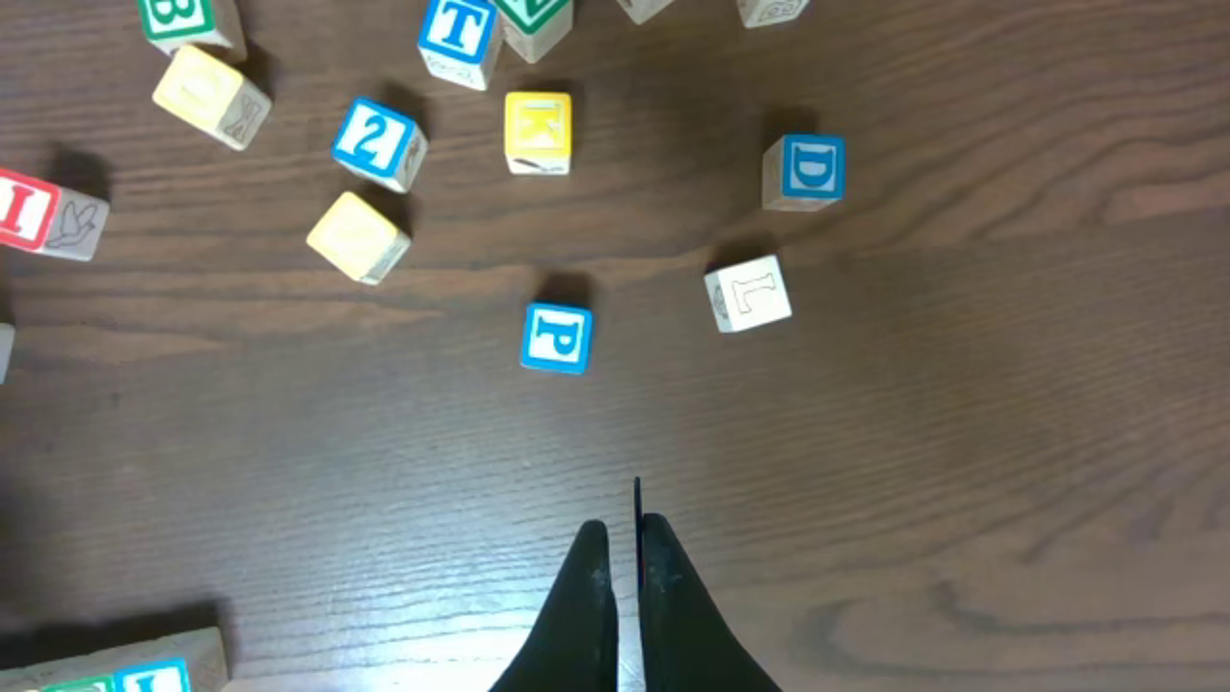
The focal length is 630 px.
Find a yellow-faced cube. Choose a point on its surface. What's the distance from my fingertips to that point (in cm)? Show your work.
Where the fingertips would meet: at (607, 572), depth ≈ 9.5 cm
Yellow-faced cube: at (535, 114), depth ≈ 28.8 cm
Forward = object depth - fingertip depth = 28.8 - 9.5 = 19.3 cm
Right of the fingertips ≈ -3.4 cm
Down from the fingertips ≈ -14.1 cm
Straight-line distance = sqrt(forward^2 + right^2 + down^2) = sqrt(19.3^2 + (-3.4)^2 + (-14.1)^2) = 24.1 cm
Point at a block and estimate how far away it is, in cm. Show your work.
Position in the image: (206, 95)
Opposite edges: (196, 126), (231, 68)
Apparent size = sqrt((231 - 196)^2 + (126 - 68)^2) = 68 px
Physical size ≈ 3.0 cm
Depth = focal length * physical size / apparent size = 630 * 3.0 / 68 = 27.8 cm
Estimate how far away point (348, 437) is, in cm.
31.1
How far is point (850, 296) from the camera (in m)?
0.334
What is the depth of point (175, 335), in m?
0.304
